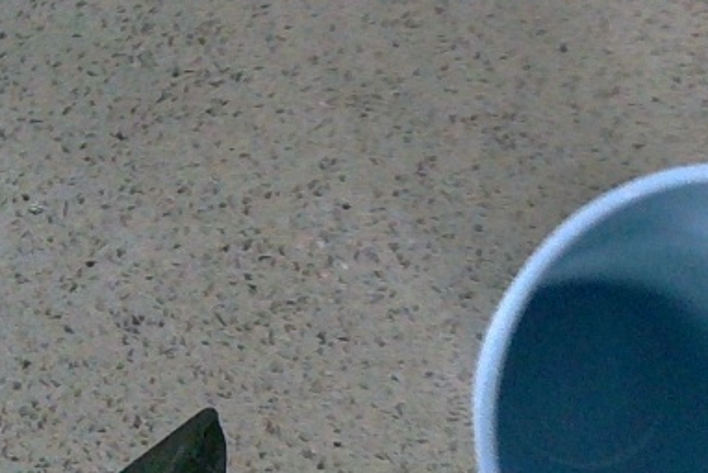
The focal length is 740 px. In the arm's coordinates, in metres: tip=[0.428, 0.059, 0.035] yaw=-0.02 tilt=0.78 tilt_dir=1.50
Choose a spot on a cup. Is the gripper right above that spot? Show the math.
Cup: at (684, 353)
Spot straight below the gripper: (517, 439)
Error right in the image ≈ 0.061 m
Error up in the image ≈ 0.029 m
Image right, in the arm's axes = (cos(yaw), sin(yaw)) = (cos(-0.02), sin(-0.02)) = (1.000, -0.020)
Image up, in the arm's axes = (-sin(yaw), cos(yaw)) = (0.020, 1.000)
Move = error right × image right + error up × image up = 0.061 × (1.000, -0.020) + 0.029 × (0.020, 1.000) = (0.062, 0.028) m
Target = tip + move = (0.428, 0.059) + (0.062, 0.028) = (0.490, 0.087) m
Length of the move = √(0.062² + 0.028²) = 0.068 m
Lined up (within 0.02 m)? 0.068 ≥ 0.02, so no
